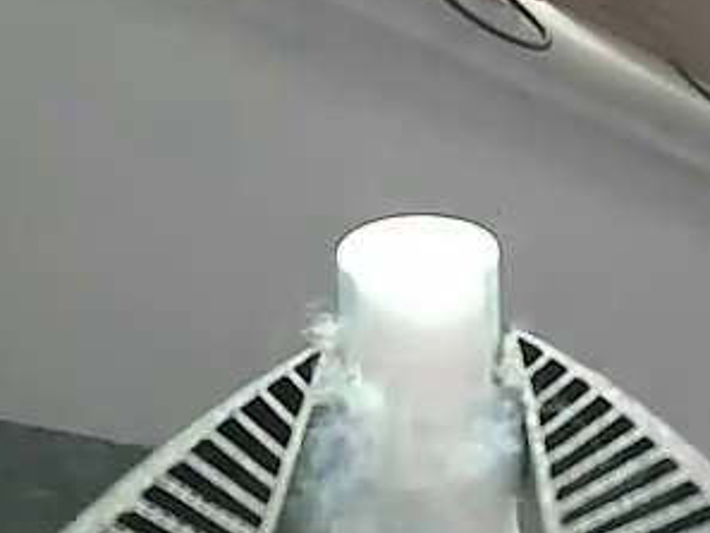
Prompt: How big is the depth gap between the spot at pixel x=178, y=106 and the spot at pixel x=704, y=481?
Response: 335 millimetres

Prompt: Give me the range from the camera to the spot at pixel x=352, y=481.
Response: 124 millimetres

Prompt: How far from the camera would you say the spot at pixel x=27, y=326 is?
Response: 467 millimetres

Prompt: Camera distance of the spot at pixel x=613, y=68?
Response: 497 millimetres

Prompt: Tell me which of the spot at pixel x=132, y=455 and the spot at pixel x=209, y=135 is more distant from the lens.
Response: the spot at pixel x=132, y=455

